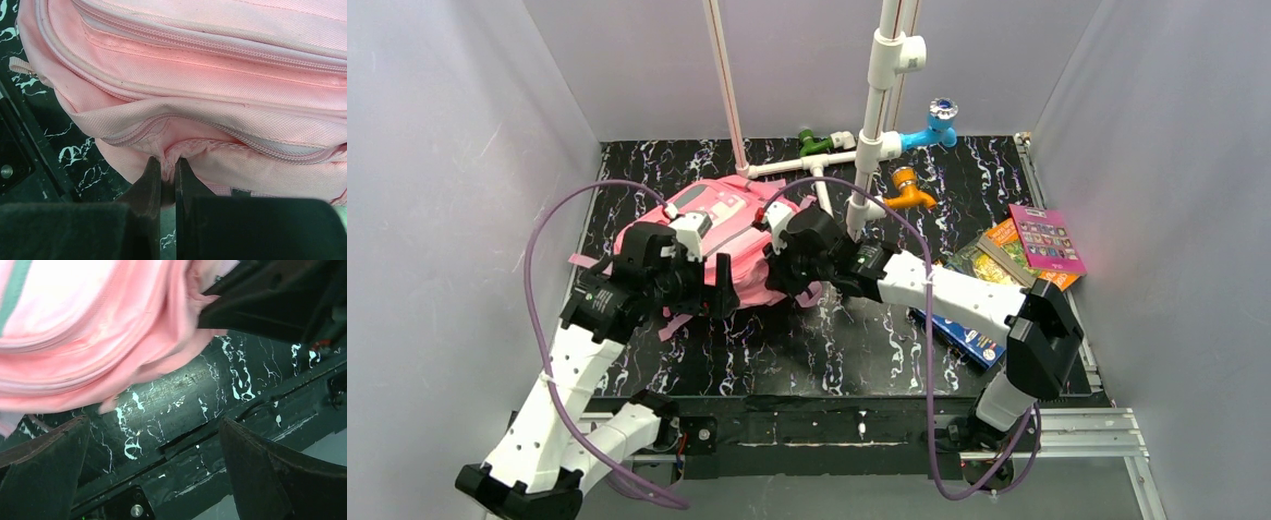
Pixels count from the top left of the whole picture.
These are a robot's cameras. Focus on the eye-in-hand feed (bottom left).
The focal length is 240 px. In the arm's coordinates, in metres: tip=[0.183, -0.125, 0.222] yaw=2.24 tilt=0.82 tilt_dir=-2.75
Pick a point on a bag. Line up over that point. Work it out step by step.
Bag: pixel (56, 341)
Going straight down, the gripper lands at: (114, 391)
Gap right in the picture: about -0.058 m
Gap up in the picture: about 0.049 m
Picture right, in the arm's axes = (cos(yaw), sin(yaw)) = (cos(2.24), sin(2.24)) = (-0.620, 0.784)
Picture up, in the arm's axes = (-sin(yaw), cos(yaw)) = (-0.784, -0.620)
Move = gap right * picture right + gap up * picture up = -0.058 * (-0.620, 0.784) + 0.049 * (-0.784, -0.620) = (-0.002, -0.076) m
New position = tip + move = (0.183, -0.125) + (-0.002, -0.076) = (0.181, -0.201) m
Distance to move = sqrt((-0.002)^2 + (-0.076)^2) = 0.076 m
Lined up before moving (within 0.02 m)? 0.076 >= 0.02, so no
